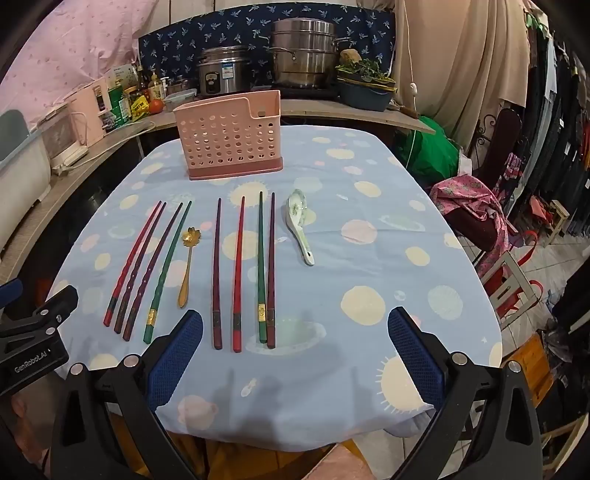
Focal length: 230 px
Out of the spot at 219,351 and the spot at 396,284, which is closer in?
The spot at 219,351.
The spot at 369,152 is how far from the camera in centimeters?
Approximately 48.9 centimetres.
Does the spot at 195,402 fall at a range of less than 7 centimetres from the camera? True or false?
False.
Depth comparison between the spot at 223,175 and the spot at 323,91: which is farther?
The spot at 323,91.
